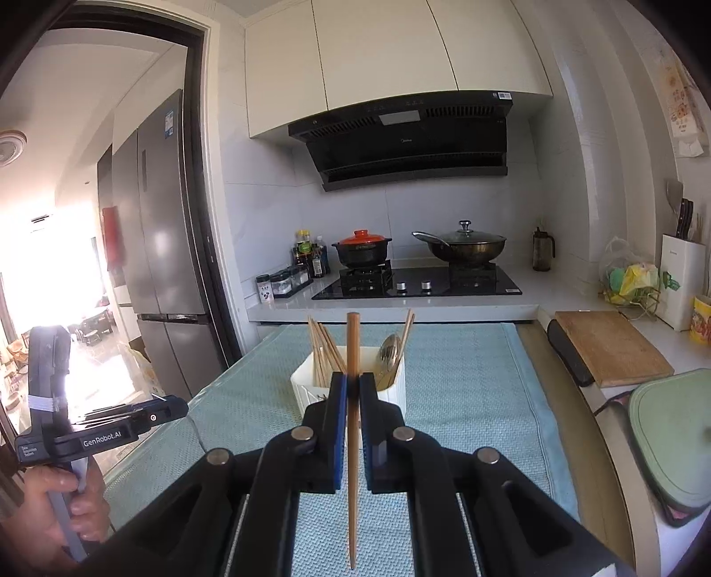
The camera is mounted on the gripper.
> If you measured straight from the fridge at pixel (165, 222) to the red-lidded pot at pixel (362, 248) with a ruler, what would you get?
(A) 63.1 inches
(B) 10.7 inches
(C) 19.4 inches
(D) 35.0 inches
D
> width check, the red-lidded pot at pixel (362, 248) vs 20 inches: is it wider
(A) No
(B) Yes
A
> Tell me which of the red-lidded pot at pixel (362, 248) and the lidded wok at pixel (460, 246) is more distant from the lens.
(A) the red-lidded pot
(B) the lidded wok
A
